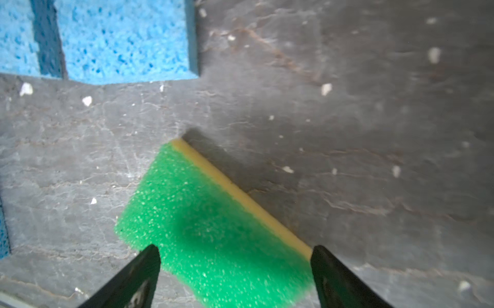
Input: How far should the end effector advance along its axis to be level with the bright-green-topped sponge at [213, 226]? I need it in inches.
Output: Estimated 0.5 in.
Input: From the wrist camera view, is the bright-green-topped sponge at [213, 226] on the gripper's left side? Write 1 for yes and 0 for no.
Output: 1
